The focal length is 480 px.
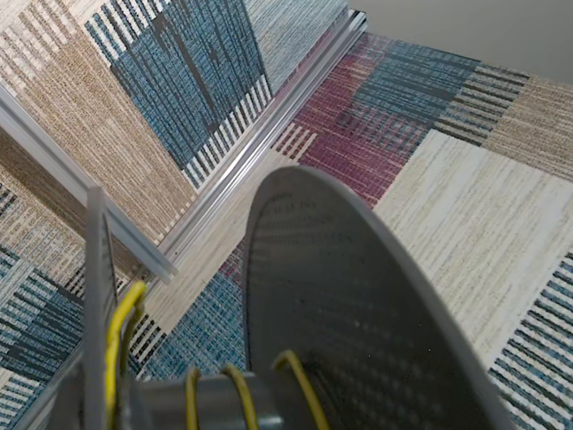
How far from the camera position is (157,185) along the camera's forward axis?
29.52 inches

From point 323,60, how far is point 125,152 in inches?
17.14

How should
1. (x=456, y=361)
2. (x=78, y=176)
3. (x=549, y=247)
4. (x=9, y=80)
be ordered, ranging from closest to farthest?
(x=456, y=361), (x=9, y=80), (x=78, y=176), (x=549, y=247)

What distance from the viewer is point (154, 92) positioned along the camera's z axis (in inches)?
25.19

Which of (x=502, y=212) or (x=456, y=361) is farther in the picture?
(x=502, y=212)

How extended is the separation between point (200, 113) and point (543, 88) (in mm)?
487

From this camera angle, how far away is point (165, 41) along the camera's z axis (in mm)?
607

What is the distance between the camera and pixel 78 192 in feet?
1.790

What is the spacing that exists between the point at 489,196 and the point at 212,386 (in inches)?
28.36

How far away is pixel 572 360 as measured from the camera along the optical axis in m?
0.712

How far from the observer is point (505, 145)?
2.705 feet

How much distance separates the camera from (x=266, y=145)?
89.9cm

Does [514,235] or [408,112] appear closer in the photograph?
[514,235]

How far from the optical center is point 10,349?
2.177 ft

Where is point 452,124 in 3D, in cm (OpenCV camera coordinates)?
(23.3, -13.6, 85.1)

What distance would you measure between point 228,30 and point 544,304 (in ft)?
1.627

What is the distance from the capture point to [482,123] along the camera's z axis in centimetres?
84.4

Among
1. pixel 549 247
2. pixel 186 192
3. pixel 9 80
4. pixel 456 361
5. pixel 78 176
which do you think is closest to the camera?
pixel 456 361

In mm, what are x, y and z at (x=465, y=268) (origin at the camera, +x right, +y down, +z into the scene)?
(212, 56, 767)

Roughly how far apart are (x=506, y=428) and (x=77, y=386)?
0.065 meters

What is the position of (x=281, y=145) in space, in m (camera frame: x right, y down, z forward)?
(-0.013, -0.118, 0.902)

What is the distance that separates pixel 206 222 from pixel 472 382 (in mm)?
783

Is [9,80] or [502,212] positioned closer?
[9,80]
